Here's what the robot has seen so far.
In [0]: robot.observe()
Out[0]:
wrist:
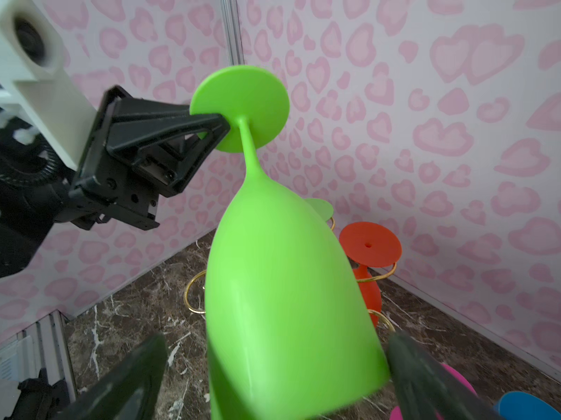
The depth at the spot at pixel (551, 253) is 424 millimetres.
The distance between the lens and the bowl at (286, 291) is 86 millimetres.
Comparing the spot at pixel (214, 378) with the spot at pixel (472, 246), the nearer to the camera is the spot at pixel (214, 378).
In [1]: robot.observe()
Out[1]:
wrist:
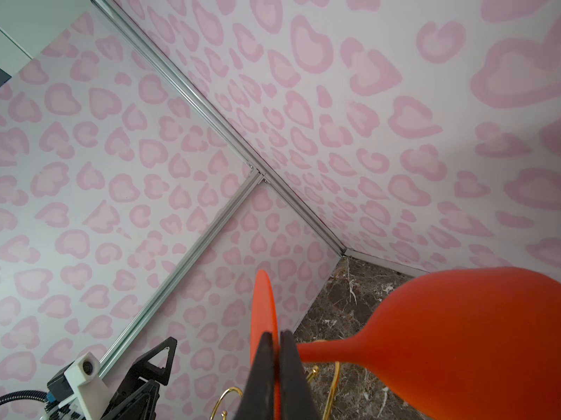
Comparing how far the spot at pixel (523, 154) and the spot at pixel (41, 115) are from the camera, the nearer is the spot at pixel (523, 154).
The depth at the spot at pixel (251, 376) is 69 millimetres.
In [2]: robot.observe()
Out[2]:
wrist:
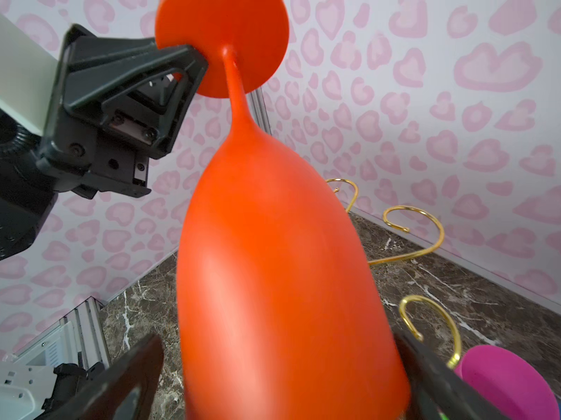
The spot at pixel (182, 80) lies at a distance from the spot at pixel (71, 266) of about 741 millimetres.
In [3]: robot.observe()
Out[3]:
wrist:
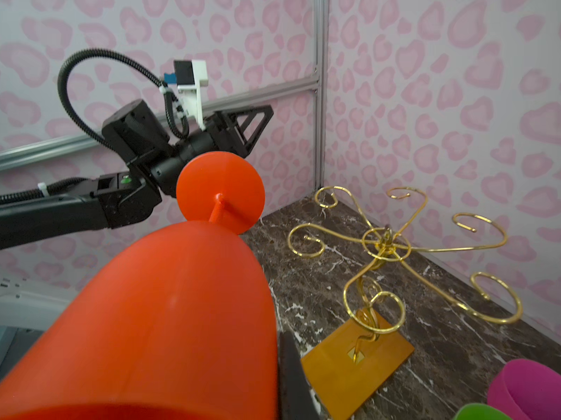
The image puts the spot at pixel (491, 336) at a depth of 510 millimetres.
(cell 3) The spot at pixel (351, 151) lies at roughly 838 millimetres from the camera.
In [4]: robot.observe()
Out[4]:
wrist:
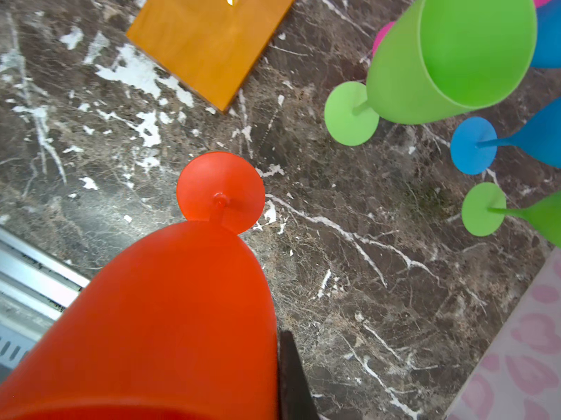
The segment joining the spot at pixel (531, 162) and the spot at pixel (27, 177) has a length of 668 millimetres.
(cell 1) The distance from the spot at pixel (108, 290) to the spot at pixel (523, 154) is 828 millimetres.
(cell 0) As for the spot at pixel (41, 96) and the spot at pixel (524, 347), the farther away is the spot at pixel (524, 347).
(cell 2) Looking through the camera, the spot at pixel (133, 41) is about 130 millimetres away.
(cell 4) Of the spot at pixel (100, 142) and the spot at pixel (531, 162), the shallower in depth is the spot at pixel (100, 142).
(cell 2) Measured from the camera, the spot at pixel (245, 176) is 82 millimetres away.
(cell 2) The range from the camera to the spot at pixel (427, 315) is 486 millimetres.
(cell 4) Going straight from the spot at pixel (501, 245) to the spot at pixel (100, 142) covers 567 millimetres.
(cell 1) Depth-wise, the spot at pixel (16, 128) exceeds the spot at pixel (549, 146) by 294 millimetres.
